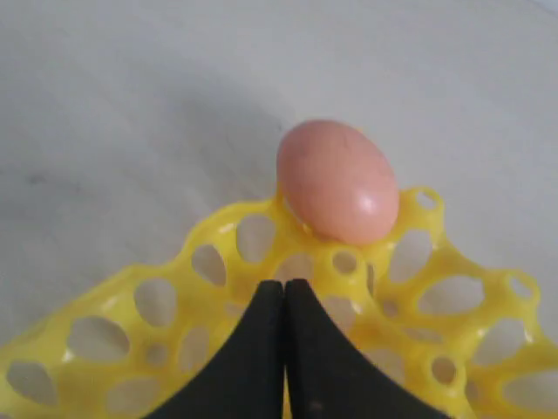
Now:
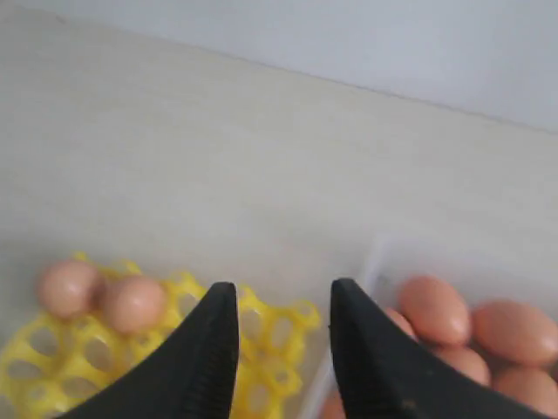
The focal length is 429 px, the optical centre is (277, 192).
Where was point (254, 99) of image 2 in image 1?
[479, 31]
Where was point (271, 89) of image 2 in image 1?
[506, 23]
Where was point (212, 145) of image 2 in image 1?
[408, 88]
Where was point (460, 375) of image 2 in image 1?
on the gripper
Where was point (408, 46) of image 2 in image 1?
out of view
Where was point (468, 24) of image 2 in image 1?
out of view
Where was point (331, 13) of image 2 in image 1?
out of view
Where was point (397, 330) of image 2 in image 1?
on the gripper
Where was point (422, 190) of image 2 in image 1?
out of view
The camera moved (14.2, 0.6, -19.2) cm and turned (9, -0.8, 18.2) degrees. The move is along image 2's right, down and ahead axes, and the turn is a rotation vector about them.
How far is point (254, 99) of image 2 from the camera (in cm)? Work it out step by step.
In image 1: (479, 31)
Lens distortion: small
Corrected for the turn = (479, 31) rotated by (-9, 0.8, -18.2) degrees = (428, 50)
Parallax in x = 428 − 254 = 174 px
Pixels from centre = 428 − 277 = 151 px
Depth = (focal length × move right − pixels from centre × move ahead) ÷ parallax = (429 × 14.2 − 151 × (-19.2)) ÷ 174 = (6091.8 − (-2899.2)) ÷ 174 = 8991 ÷ 174 = 51.7 cm
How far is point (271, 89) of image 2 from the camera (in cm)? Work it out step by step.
In image 1: (506, 23)
Lens distortion: small
Corrected for the turn = (506, 23) rotated by (-9, 0.8, -18.2) degrees = (449, 36)
Parallax in x = 449 − 271 = 178 px
Pixels from centre = 449 − 277 = 172 px
Depth = (focal length × move right − pixels from centre × move ahead) ÷ parallax = (429 × 14.2 − 172 × (-19.2)) ÷ 178 = (6091.8 − (-3302.4)) ÷ 178 = 9394.2 ÷ 178 = 52.8 cm
